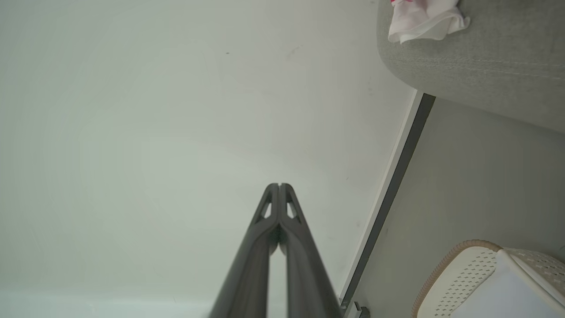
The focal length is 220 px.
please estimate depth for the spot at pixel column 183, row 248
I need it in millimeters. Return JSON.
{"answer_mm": 836}
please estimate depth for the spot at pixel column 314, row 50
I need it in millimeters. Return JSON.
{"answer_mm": 534}
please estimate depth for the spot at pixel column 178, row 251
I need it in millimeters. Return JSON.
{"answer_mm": 841}
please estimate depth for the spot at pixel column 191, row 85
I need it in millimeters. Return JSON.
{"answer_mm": 560}
